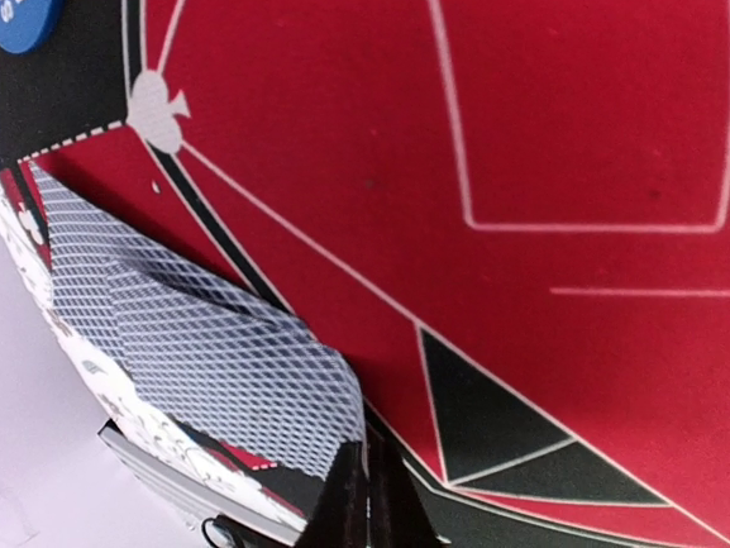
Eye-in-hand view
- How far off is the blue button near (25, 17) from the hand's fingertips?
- Around 127 mm to the blue button near (25, 17).
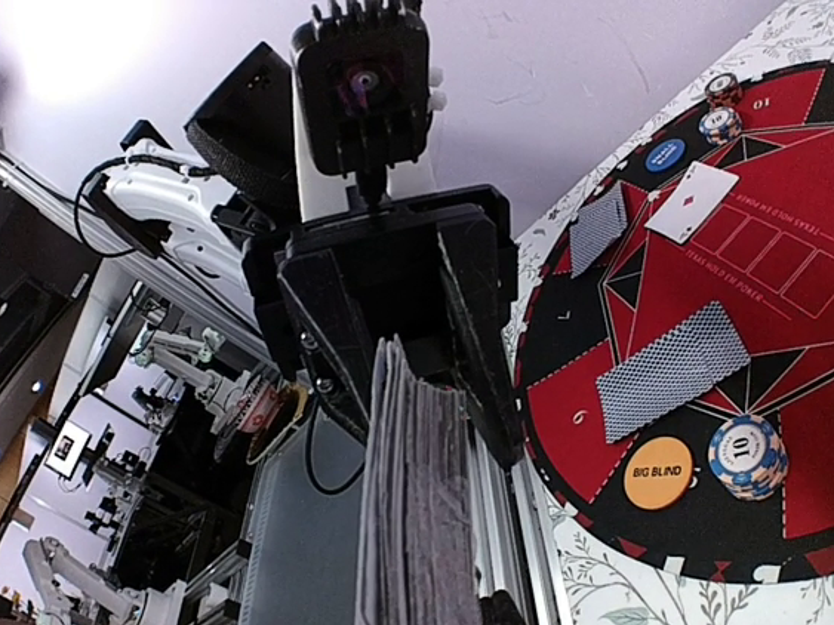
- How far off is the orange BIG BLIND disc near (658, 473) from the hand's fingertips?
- Around 239 mm to the orange BIG BLIND disc near (658, 473).
